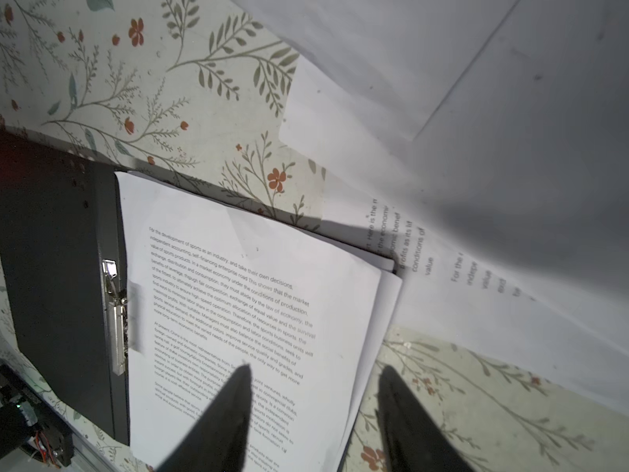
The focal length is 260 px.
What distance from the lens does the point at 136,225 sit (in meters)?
0.21

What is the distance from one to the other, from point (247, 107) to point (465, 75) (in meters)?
0.12

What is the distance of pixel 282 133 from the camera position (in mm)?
152

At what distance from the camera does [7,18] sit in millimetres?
239

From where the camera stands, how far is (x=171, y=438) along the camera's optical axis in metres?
0.27

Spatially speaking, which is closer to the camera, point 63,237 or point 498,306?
point 498,306

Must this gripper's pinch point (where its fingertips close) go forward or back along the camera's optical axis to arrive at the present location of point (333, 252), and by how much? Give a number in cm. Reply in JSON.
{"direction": "forward", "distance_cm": 5.3}

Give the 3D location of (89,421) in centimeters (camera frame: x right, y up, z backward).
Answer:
(-29.6, -22.9, -35.6)

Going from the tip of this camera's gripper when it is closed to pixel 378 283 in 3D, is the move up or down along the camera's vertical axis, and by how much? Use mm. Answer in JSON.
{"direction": "up", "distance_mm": 25}

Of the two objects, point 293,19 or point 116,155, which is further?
point 116,155

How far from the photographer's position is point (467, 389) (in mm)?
141

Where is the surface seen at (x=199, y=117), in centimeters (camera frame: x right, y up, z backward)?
(-7.6, 7.4, -17.5)

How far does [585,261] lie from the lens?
0.354 ft

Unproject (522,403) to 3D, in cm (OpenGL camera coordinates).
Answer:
(10.3, -7.7, -13.1)

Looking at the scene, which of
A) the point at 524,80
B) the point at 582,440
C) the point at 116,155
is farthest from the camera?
the point at 116,155

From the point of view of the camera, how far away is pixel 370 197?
0.14m

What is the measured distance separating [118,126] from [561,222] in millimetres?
286

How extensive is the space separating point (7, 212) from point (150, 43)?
303 mm

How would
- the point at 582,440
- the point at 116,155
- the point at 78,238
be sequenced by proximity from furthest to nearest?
1. the point at 78,238
2. the point at 116,155
3. the point at 582,440

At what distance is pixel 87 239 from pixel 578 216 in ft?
1.16

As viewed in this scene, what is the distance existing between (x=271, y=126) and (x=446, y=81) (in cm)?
9.3

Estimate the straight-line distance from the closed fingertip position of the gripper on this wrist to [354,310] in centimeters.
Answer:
6.0

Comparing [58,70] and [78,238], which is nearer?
[58,70]

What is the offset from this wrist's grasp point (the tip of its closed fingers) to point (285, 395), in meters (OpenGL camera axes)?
(-0.021, -0.057, -0.096)

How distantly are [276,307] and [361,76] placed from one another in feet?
0.44

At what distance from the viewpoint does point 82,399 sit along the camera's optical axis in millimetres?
330

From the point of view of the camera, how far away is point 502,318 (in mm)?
126
